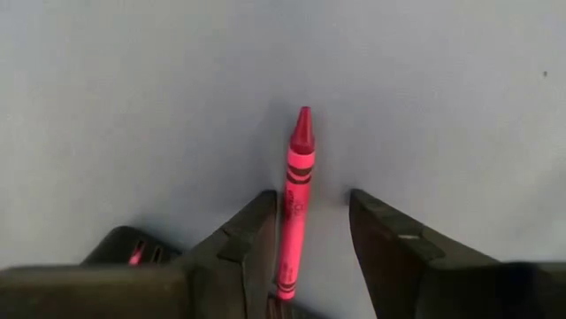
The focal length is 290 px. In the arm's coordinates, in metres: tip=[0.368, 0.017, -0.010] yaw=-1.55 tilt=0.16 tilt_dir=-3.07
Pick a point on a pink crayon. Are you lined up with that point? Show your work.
Pink crayon: at (296, 204)
Spot straight below the gripper: (310, 208)
Offset right in the picture: about -0.006 m
Offset up in the picture: about 0.010 m
Picture right, in the arm's axes = (cos(yaw), sin(yaw)) = (cos(-1.55), sin(-1.55)) = (0.021, -1.000)
Picture up, in the arm's axes = (-sin(yaw), cos(yaw)) = (1.000, 0.021)
Move = offset right * picture right + offset up * picture up = -0.006 * (0.021, -1.000) + 0.010 * (1.000, 0.021) = (0.010, 0.006) m
Goal = tip + move = (0.368, 0.017) + (0.010, 0.006) = (0.378, 0.023) m
Length of the move = sqrt(0.010^2 + 0.006^2) = 0.012 m
Lined up (within 0.02 m)? 0.012 < 0.02, so yes
